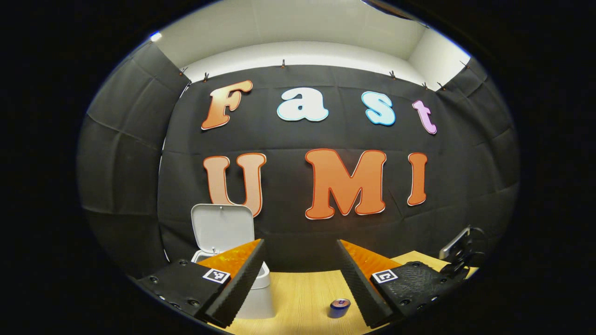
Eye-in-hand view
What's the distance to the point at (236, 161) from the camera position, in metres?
About 0.636 metres from the camera.

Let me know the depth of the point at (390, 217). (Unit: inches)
24.3 inches from the camera.

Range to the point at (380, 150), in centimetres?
64.4 centimetres or so.

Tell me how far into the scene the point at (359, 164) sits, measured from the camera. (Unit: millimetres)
I'd say 618 millimetres.

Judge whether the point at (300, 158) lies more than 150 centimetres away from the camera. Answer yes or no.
no

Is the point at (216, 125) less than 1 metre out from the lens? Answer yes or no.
yes

